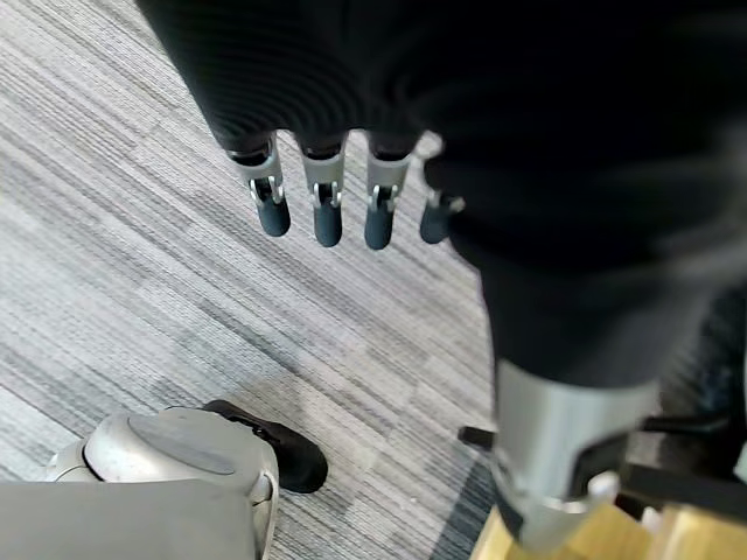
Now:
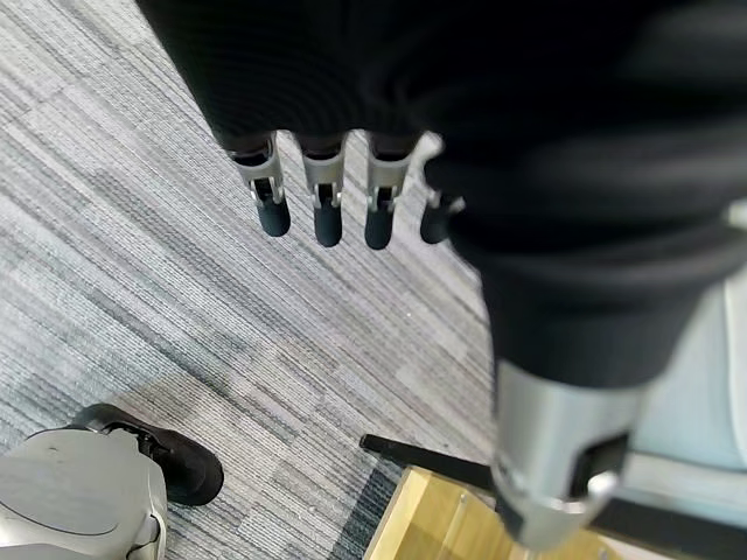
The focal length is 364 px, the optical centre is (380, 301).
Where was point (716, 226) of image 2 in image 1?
on the gripper
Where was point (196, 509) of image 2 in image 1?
[305, 496]
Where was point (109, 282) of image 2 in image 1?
[214, 292]
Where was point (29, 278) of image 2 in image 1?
[152, 294]
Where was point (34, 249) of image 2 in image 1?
[153, 268]
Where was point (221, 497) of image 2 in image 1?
[326, 486]
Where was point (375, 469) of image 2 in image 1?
[476, 462]
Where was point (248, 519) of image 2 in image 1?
[352, 508]
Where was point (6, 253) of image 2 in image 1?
[131, 274]
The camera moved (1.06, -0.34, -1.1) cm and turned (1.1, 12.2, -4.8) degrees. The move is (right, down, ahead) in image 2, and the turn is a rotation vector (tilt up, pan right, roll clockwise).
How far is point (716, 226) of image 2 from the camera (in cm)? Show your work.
Match in image 1: it moves with the camera, so can't triangulate
Depth ≈ 4.3 cm
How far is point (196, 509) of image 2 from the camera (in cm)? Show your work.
Match in image 1: (305, 496)
Lens distortion: small
Without the rotation = (305, 496) rotated by (-1.1, -12.2, 4.8) degrees = (199, 509)
Disparity in x = 199 - 196 = 3 px, too small to triangulate
Depth ≈ 45.2 cm
